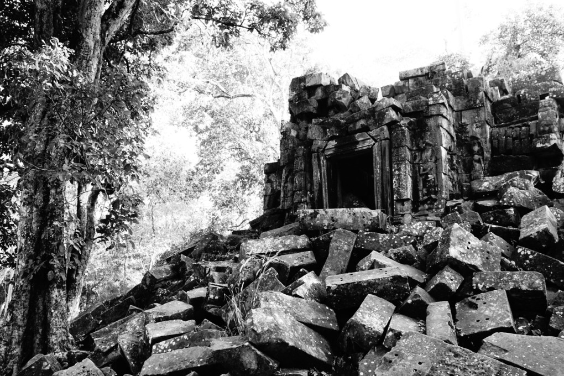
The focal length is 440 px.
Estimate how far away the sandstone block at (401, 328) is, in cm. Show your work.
Edge pixels: (386, 331), (425, 331)
True size ≈ 28.8 cm
Size in the image = 425 − 386 = 39 px
Depth = focal length × true size ÷ size in the image = 440 × 28.8 ÷ 39 = 324.9 cm
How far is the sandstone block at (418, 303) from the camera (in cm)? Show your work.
Edge pixels: (424, 289), (410, 317)
True size ≈ 24.9 cm
Size in the image = √((424 − 410)² + (317 − 289)²) = 31 px
Depth = focal length × true size ÷ size in the image = 440 × 24.9 ÷ 31 = 353.4 cm
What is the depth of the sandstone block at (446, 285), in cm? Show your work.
Edge pixels: (456, 271), (432, 297)
True size ≈ 30.0 cm
Size in the image = √((456 − 432)² + (297 − 271)²) = 35 px
Depth = focal length × true size ÷ size in the image = 440 × 30.0 ÷ 35 = 377.1 cm
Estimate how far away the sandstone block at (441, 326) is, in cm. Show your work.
Edge pixels: (442, 301), (449, 343)
True size ≈ 30.9 cm
Size in the image = √((449 − 442)² + (343 − 301)²) = 43 px
Depth = focal length × true size ÷ size in the image = 440 × 30.9 ÷ 43 = 316.2 cm
